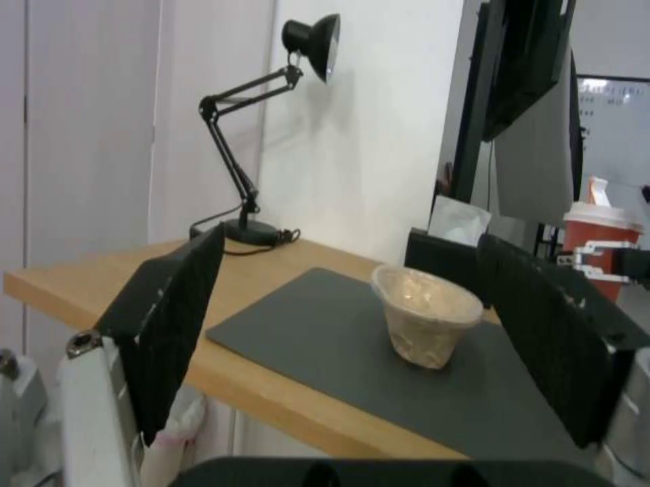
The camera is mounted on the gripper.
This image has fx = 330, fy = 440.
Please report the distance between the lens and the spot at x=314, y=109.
Roughly 96 cm from the viewpoint.
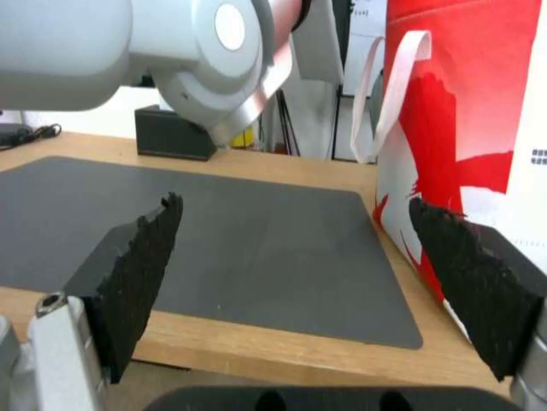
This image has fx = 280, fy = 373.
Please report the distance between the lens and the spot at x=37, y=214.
Roughly 46 cm from the viewpoint.
